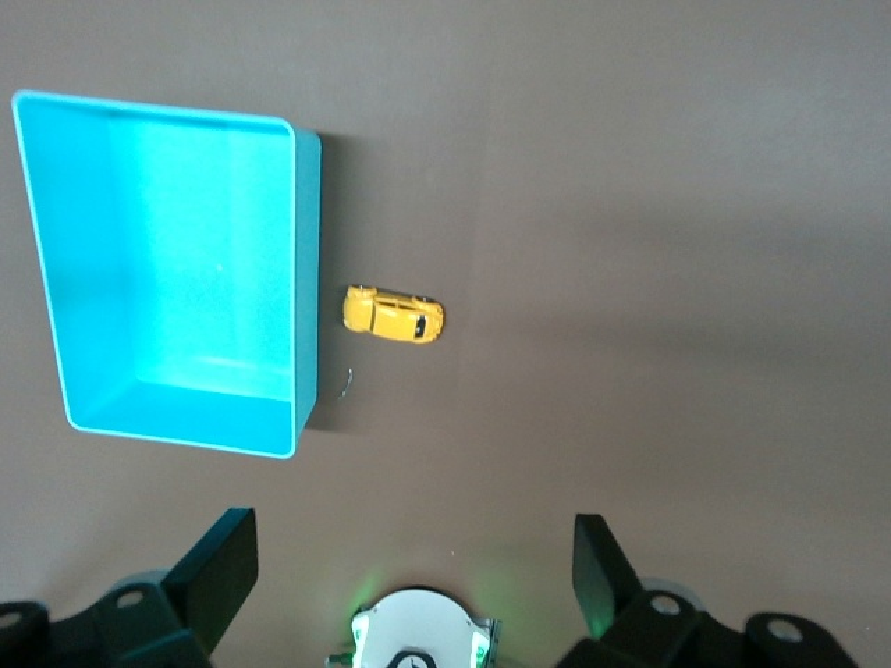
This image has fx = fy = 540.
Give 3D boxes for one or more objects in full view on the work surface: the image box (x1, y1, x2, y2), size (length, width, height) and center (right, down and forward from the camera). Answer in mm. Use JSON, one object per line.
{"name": "yellow toy car", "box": [342, 285, 444, 344], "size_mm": [102, 45, 35], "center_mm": [-54, -22, 569]}
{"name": "blue plastic bin", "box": [13, 92, 320, 458], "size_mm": [319, 235, 105], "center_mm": [-244, -51, 538]}

